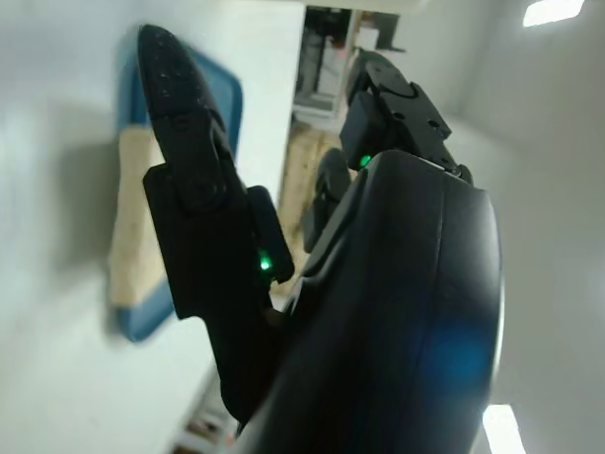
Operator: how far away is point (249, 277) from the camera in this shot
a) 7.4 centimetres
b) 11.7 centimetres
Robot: a
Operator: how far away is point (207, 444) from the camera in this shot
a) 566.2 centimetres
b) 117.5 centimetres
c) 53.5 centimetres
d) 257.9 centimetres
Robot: b
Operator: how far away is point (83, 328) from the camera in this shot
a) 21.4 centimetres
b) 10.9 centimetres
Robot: a
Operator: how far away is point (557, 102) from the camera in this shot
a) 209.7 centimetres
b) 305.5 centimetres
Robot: b
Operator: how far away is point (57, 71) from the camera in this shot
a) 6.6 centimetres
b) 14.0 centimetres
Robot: b
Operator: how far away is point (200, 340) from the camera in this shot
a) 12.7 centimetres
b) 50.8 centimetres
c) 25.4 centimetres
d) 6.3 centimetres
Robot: b
